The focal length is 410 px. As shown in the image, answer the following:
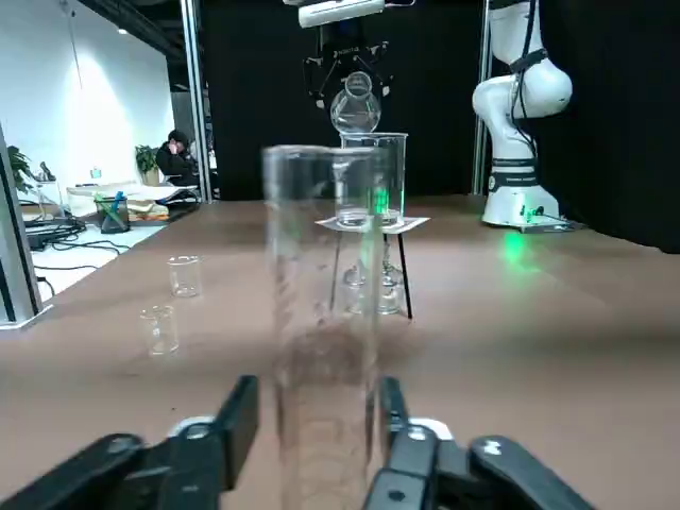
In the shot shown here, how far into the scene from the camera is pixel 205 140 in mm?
1625

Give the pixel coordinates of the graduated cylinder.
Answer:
(320,318)

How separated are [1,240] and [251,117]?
48.24 inches

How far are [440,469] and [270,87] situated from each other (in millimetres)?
1698

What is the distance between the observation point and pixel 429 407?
15.16 inches

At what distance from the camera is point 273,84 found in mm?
1600

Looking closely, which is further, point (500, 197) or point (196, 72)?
point (196, 72)

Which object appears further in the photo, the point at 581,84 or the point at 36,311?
the point at 581,84

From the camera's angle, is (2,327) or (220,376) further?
(2,327)

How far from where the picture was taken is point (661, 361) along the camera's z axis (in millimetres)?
452

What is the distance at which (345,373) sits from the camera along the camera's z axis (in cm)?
12.5

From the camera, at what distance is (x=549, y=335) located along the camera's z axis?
1.699 ft

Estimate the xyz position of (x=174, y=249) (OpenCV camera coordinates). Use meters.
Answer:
(-0.396, -0.028, 0.976)

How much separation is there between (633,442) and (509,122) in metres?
0.930

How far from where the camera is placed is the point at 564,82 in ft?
3.277

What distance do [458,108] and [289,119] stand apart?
686 millimetres

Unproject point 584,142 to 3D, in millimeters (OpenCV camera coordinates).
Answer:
(661, -321, 1112)

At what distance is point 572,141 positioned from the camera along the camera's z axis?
1.166 meters
